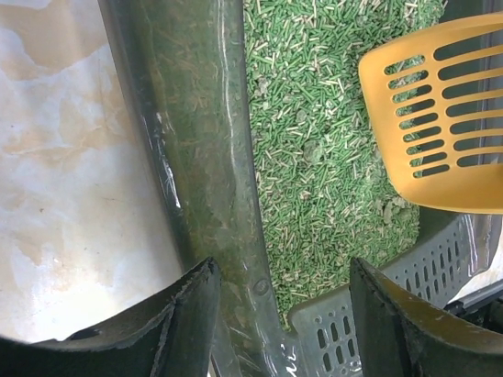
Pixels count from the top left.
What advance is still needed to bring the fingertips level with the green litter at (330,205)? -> 101 mm
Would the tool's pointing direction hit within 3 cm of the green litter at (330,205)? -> no
